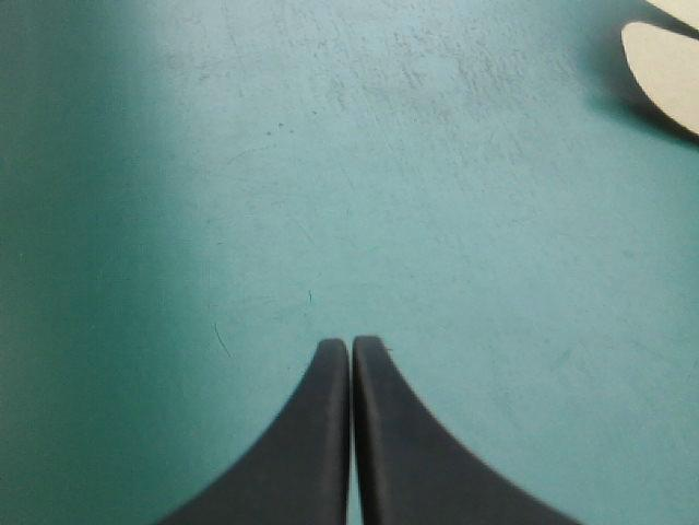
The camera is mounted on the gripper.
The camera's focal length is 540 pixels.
the spot at pixel (144, 117) distance from lens	0.39 metres
measured depth of the spot at pixel (646, 393)	0.29 metres
lens-to-spot at pixel (493, 119) distance	0.43 metres
the spot at pixel (76, 94) camera distance	0.40 metres
measured depth of the spot at pixel (189, 426)	0.26 metres
